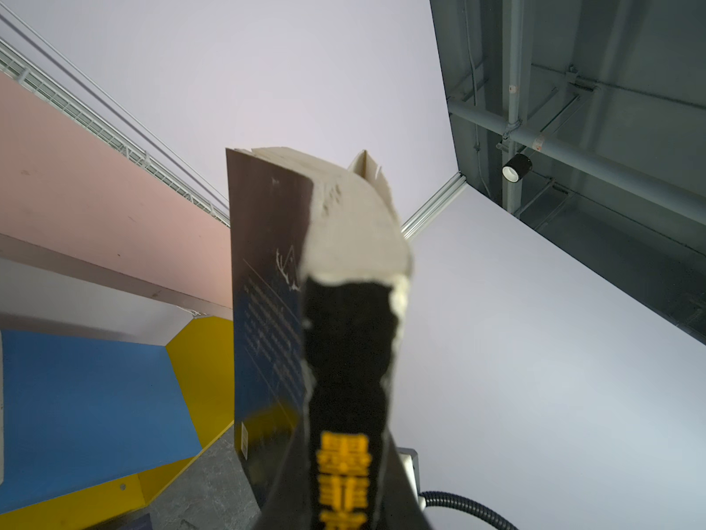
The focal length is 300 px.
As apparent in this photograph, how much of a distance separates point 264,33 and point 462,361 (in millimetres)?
752

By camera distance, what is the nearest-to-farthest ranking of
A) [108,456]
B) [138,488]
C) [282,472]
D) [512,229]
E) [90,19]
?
[282,472], [90,19], [108,456], [138,488], [512,229]

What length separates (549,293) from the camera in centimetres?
75.8

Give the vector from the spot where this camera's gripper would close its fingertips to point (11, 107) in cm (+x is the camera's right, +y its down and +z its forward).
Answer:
(-24.4, -15.7, 10.6)

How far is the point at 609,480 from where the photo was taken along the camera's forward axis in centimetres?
59.8

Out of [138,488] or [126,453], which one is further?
[138,488]

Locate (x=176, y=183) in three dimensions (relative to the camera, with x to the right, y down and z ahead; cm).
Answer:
(-28.3, -12.1, 45.5)

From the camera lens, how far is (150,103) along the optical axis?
0.39 m

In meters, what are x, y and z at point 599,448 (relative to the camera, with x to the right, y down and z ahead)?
(0.482, 0.336, 0.620)

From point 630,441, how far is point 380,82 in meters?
0.81

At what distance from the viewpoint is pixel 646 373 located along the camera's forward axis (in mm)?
641

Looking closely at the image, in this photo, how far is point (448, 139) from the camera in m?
0.83

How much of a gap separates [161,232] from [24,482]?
0.27m

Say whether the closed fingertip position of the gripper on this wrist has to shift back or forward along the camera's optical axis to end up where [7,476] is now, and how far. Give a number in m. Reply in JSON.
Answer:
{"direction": "forward", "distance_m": 0.176}

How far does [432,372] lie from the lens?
770 mm

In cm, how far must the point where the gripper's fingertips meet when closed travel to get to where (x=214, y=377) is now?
49.9

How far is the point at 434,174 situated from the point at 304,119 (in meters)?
0.47

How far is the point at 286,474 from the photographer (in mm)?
60

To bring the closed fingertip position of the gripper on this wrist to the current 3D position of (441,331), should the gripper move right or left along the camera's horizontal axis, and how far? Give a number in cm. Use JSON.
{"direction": "right", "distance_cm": 23.6}

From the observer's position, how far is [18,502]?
266 millimetres

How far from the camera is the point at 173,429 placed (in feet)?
1.50

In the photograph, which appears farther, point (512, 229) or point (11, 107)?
point (512, 229)

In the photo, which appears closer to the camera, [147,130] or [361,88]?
[147,130]

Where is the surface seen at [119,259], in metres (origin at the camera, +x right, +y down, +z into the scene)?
(-0.159, -0.003, 0.192)

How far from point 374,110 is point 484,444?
28.29 inches

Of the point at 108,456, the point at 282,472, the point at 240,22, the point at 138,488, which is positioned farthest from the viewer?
the point at 138,488

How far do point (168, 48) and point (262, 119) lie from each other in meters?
0.16
